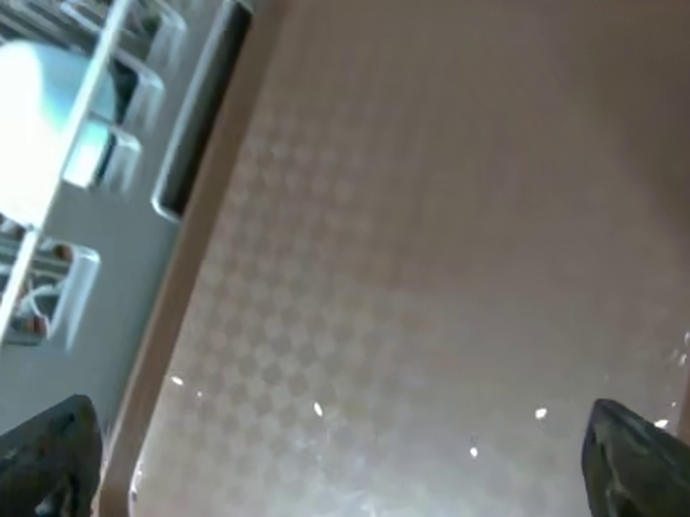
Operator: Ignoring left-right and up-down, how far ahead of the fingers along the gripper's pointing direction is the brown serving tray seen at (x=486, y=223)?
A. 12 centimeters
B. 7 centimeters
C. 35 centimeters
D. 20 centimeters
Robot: D
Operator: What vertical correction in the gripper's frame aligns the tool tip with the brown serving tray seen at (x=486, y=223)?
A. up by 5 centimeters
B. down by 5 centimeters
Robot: B
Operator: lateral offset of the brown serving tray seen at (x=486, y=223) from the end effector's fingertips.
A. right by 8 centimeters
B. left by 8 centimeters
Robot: A
